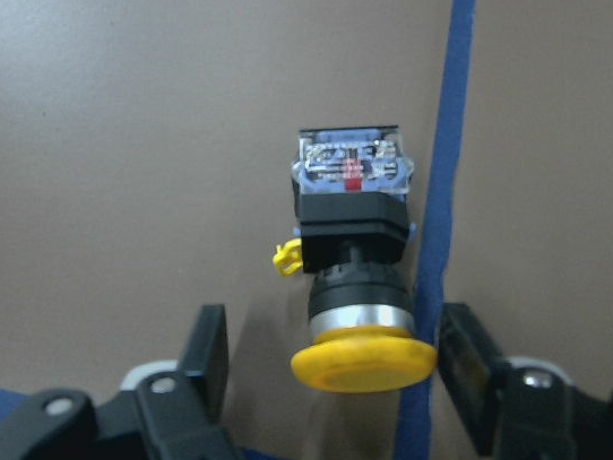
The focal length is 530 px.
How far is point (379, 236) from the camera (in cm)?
14.8
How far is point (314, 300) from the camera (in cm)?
14.6
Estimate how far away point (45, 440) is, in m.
0.093
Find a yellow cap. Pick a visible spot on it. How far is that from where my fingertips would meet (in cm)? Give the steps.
Where the fingertips would meet: pixel (333, 331), depth ≈ 15.9 cm
Yellow cap: pixel (368, 359), depth ≈ 12.8 cm
Forward = object depth − fingertip depth = 12.8 − 15.9 = -3.1 cm
Right of the fingertips ≈ 0.6 cm
Down from the fingertips ≈ -0.1 cm
Distance = √(forward² + right² + down²) = √((-3.1)² + 0.6² + (-0.1)²) = 3.2 cm
